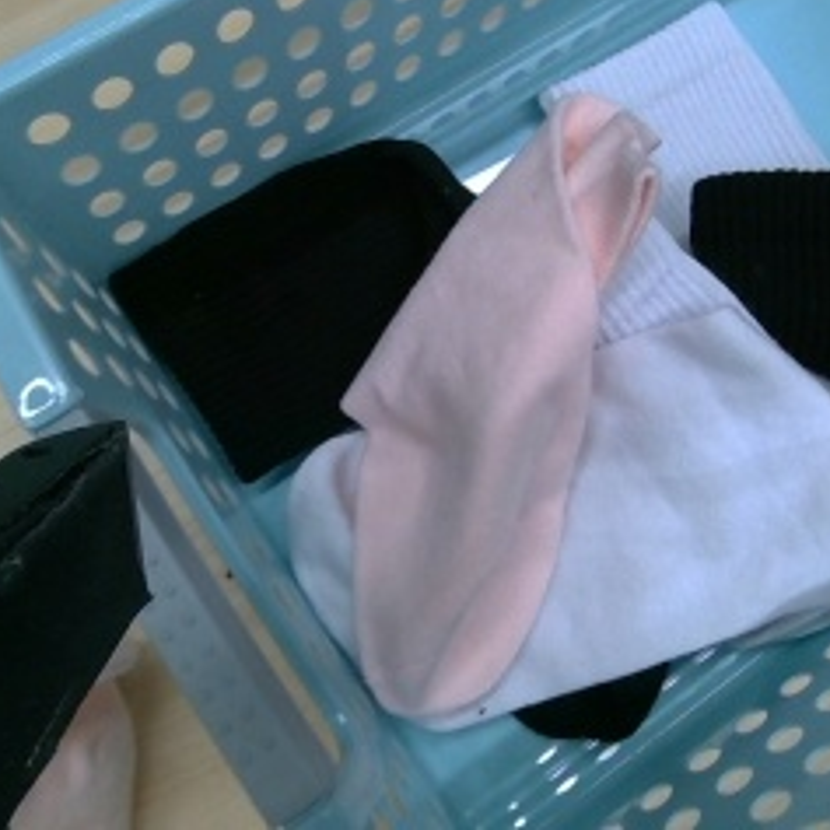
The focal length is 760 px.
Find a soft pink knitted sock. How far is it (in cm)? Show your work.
Position in the image: (467, 400)
Edges: (387, 706), (548, 122)
Span in the image = √((548 - 387)² + (706 - 122)²) = 606 px
Physical span ≈ 14.9 cm
Depth = focal length · physical span / span in the image = 760 · 14.9 / 606 = 18.7 cm
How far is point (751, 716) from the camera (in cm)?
18.9
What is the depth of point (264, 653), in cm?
13.5
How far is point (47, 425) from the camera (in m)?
0.132
